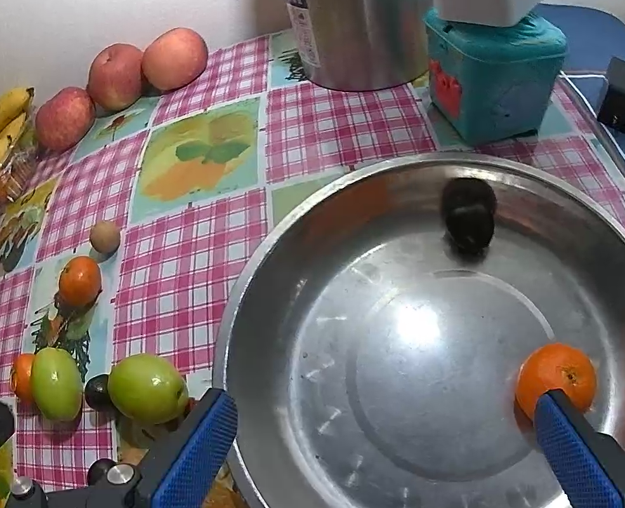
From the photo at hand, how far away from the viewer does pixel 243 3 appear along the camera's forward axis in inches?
14.82

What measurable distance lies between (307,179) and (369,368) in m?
0.137

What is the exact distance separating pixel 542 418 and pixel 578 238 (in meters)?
0.135

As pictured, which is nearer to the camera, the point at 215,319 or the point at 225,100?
the point at 215,319

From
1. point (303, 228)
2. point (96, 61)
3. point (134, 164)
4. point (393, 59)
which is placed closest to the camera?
point (303, 228)

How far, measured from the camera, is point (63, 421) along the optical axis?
0.666ft

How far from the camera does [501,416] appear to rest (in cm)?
16.3

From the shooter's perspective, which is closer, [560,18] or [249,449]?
[249,449]

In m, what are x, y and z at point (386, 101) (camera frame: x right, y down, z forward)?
(0.056, -0.124, 0.296)

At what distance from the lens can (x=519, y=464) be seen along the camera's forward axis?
14.8cm

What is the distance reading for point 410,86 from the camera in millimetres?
305

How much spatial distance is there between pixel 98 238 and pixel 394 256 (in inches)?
8.70

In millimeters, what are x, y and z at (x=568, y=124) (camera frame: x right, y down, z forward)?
(196, -109, 248)

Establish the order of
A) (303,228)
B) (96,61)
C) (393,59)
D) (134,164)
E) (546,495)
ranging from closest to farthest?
(546,495), (303,228), (393,59), (134,164), (96,61)

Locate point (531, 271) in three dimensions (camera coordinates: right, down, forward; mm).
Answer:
(123, 8, 195)

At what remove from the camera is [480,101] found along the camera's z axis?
217 mm

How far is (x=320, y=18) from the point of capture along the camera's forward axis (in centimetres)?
26.3

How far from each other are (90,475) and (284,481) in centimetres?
12.6

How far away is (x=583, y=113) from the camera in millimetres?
251

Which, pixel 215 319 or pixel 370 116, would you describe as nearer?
pixel 215 319

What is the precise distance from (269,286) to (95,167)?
0.884ft

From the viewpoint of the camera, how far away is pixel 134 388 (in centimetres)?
18.4

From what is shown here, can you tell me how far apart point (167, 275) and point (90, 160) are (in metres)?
0.207
